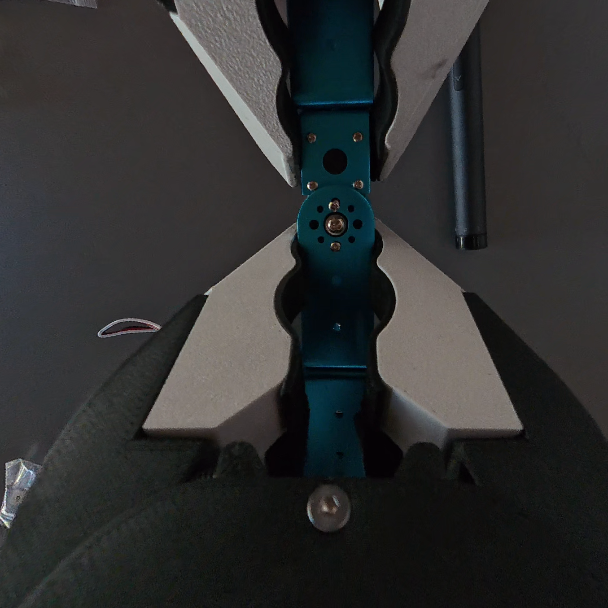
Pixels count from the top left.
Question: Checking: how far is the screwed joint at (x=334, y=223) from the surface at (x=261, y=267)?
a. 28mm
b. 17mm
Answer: a

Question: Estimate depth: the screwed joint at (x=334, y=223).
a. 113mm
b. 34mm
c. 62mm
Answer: a

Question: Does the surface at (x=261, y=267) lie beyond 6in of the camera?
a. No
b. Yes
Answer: a

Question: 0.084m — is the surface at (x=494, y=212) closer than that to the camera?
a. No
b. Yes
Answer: a

